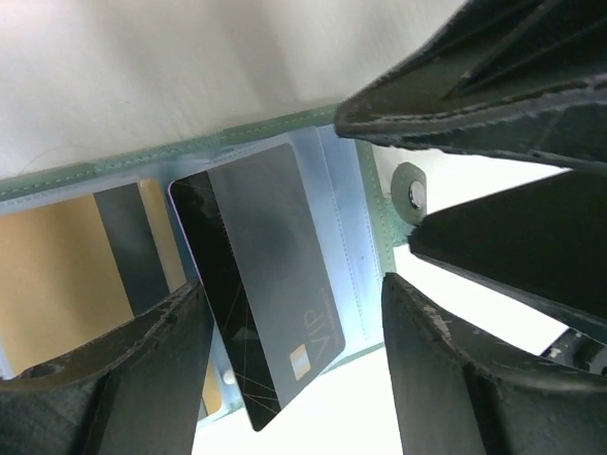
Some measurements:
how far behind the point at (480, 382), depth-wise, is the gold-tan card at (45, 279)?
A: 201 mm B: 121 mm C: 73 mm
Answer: C
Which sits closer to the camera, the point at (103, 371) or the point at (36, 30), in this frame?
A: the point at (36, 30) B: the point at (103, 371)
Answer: B
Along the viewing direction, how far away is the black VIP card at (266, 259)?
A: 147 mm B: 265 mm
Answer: A
